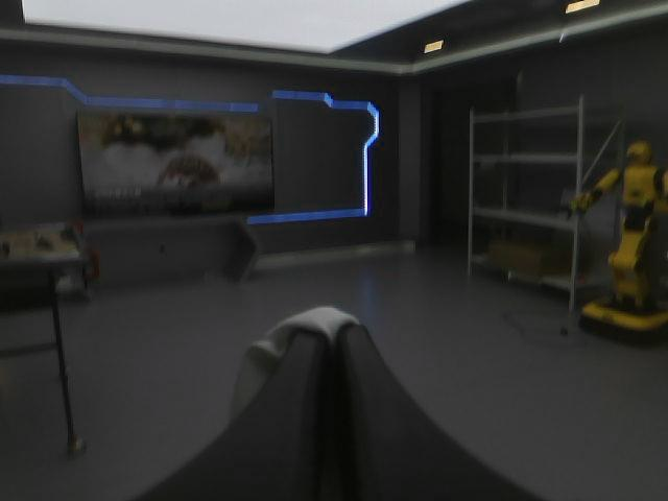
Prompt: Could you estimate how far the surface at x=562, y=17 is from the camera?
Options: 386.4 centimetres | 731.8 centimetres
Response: 386.4 centimetres

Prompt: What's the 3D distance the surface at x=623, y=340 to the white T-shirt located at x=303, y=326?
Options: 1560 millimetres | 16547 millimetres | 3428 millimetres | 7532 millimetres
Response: 3428 millimetres

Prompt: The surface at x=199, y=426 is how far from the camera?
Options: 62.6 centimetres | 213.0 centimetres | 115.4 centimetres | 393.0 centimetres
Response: 213.0 centimetres

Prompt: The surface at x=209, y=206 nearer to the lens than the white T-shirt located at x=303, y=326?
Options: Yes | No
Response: No

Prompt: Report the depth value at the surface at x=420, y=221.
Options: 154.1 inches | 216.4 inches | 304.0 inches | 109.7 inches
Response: 216.4 inches

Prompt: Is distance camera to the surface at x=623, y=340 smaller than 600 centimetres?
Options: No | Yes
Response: Yes

